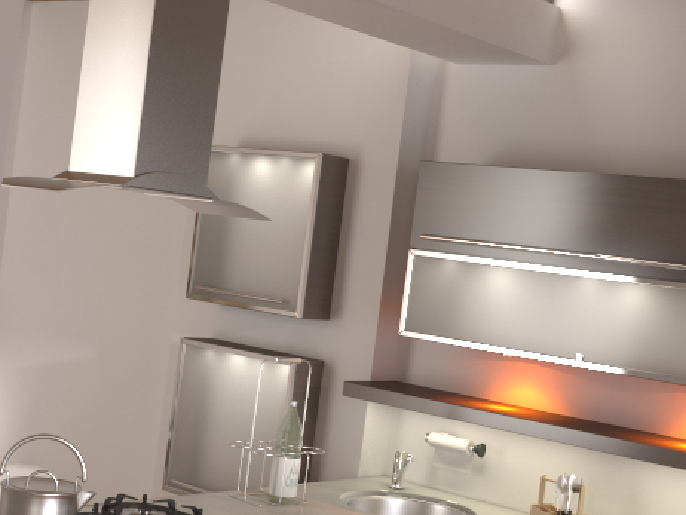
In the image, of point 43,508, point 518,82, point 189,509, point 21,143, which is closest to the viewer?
point 43,508

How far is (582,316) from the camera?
158 inches

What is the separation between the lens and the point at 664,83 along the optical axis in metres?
4.22

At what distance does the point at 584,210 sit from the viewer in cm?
402

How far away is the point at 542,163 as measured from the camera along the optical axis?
4496 millimetres

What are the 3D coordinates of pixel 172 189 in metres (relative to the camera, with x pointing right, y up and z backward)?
(-0.43, 0.17, -3.32)

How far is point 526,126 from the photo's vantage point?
455cm

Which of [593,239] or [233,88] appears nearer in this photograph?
[593,239]

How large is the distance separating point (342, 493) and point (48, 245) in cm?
239

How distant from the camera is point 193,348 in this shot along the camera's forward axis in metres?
5.07

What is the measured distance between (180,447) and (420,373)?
3.32 ft

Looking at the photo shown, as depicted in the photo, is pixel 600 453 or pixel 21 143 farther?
pixel 21 143

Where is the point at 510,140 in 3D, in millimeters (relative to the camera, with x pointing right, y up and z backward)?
(585, 410, -4590)

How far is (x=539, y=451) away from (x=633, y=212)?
0.96 metres

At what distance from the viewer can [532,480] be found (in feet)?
14.5

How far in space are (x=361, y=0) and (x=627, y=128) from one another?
1076 mm

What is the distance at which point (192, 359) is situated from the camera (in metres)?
5.07

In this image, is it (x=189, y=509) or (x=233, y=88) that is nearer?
(x=189, y=509)

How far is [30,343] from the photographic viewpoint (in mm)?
6209

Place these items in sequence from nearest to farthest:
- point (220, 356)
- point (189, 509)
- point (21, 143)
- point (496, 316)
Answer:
point (189, 509)
point (496, 316)
point (220, 356)
point (21, 143)

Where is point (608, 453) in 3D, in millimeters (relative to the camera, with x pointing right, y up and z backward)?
(865, -639, -4261)

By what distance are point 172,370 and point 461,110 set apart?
162 cm

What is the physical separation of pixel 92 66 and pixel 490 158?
68.0 inches
